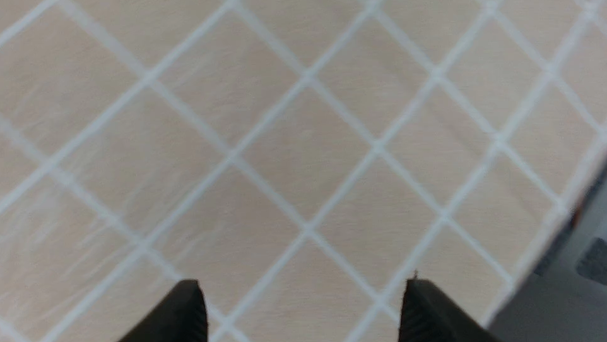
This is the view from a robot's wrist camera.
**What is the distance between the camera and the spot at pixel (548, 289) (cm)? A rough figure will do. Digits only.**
24

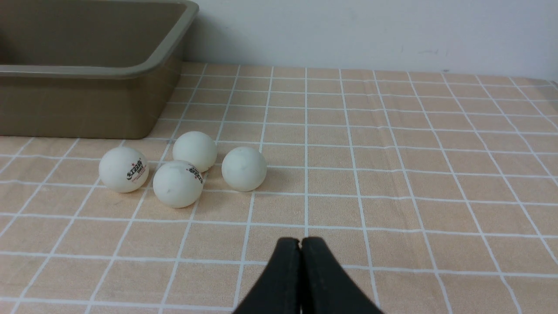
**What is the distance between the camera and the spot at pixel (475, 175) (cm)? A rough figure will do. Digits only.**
39

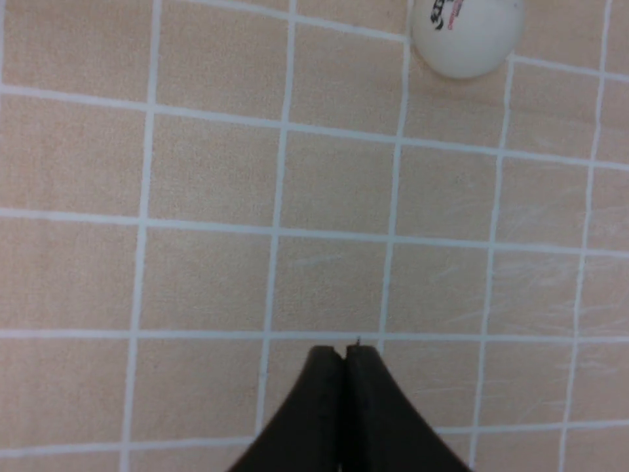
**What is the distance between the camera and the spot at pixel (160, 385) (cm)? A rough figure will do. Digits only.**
21

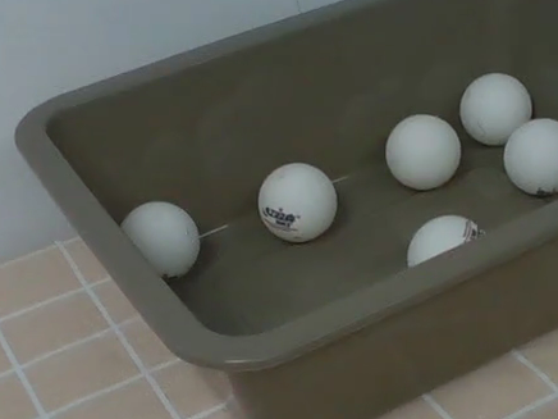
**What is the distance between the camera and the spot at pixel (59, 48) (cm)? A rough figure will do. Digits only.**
56

